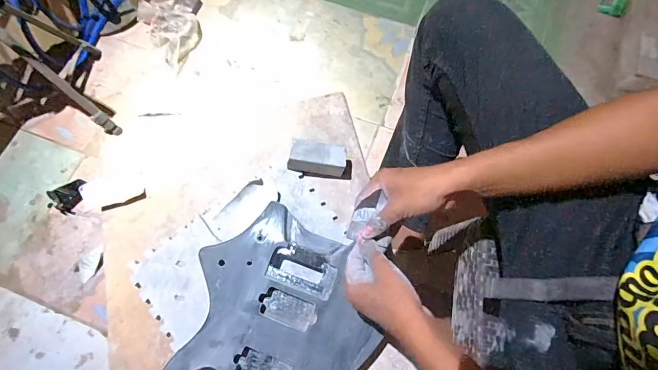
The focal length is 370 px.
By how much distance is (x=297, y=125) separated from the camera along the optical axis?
66.7 centimetres

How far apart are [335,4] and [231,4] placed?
360mm

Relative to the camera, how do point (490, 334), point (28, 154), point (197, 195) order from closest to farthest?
point (490, 334), point (197, 195), point (28, 154)

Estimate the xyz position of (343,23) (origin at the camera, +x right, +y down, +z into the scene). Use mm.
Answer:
(48, -545, 1242)

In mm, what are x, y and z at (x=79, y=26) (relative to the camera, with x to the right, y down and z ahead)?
(-801, -507, 1164)

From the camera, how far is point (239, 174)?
62.5 centimetres

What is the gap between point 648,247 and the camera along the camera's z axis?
0.350m

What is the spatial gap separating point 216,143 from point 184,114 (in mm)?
146

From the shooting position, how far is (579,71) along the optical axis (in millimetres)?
1153

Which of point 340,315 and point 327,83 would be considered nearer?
point 340,315

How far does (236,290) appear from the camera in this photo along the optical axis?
20.57 inches

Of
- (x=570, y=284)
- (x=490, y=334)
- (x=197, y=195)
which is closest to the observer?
(x=570, y=284)

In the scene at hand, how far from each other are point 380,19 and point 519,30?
2.711 ft

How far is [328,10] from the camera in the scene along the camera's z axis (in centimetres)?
125.0

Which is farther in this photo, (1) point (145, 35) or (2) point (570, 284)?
(1) point (145, 35)

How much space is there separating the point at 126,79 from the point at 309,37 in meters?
0.603

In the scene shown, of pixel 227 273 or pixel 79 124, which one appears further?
pixel 79 124

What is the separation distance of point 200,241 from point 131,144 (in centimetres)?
66.2

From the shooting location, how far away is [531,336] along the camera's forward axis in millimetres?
407

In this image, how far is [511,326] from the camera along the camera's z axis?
0.422 metres

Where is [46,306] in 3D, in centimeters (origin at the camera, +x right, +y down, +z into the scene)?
(-71.8, 30.8, 93.6)

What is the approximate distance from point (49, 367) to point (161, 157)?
58.0cm

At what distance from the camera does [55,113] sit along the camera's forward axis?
1122 millimetres
